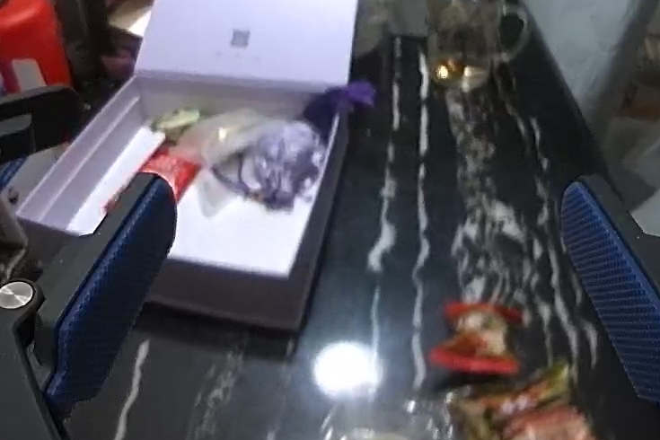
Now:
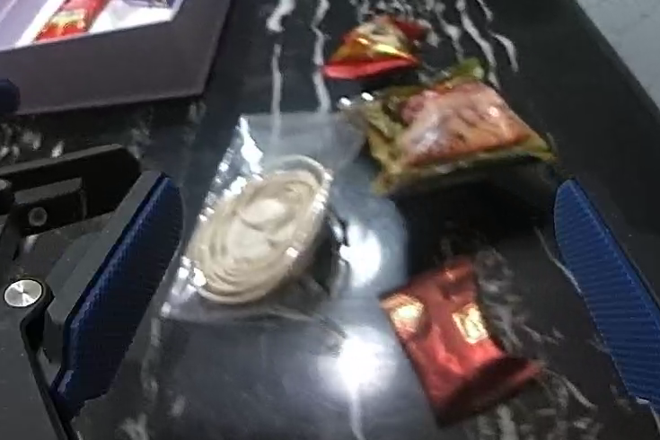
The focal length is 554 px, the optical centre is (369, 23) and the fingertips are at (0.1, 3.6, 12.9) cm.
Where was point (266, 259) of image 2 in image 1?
out of view
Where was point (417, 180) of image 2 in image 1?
out of view
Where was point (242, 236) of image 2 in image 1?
out of view
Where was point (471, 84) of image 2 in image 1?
[564, 403]
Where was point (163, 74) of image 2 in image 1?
[261, 300]
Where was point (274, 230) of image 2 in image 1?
out of view
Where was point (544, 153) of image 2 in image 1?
out of view
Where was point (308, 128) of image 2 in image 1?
[406, 406]
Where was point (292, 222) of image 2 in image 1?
out of view
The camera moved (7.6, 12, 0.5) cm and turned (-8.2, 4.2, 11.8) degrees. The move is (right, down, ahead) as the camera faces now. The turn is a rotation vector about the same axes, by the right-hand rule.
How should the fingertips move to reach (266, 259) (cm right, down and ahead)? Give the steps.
Match in image 1: out of view, so can't triangulate
Estimated depth: about 21.9 cm
Right of the camera: about -4.4 cm
Down from the camera: about 10.1 cm
Offset = (right, down, depth) - fingertips = (-4.4, 10.1, 21.9) - (0.1, 3.6, 12.9) = (-4.5, 6.5, 9.0) cm
If I closed now, would that point be between the fingertips? no
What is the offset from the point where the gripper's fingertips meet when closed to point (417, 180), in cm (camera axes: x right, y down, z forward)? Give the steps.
Match in image 1: out of view, so can't triangulate
Estimated depth: about 22.1 cm
Right of the camera: about 2.0 cm
Down from the camera: about 6.5 cm
Offset = (right, down, depth) - fingertips = (2.0, 6.5, 22.1) - (0.1, 3.6, 12.9) = (1.9, 2.9, 9.2) cm
If I closed now, would that point be between the fingertips? no
